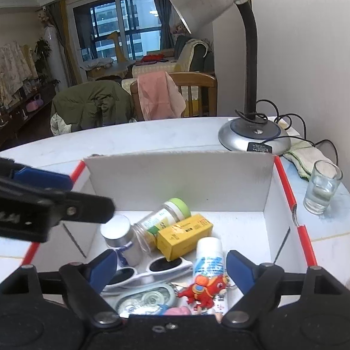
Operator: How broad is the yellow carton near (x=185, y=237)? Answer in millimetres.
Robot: 41 millimetres
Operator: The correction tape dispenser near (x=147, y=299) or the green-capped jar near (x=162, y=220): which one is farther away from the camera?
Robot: The green-capped jar
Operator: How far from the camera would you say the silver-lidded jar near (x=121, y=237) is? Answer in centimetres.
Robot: 25 centimetres
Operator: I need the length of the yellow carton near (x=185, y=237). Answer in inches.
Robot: 3 inches
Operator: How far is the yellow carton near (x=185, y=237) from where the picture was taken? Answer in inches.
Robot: 11 inches
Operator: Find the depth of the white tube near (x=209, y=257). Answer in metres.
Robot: 0.26 metres
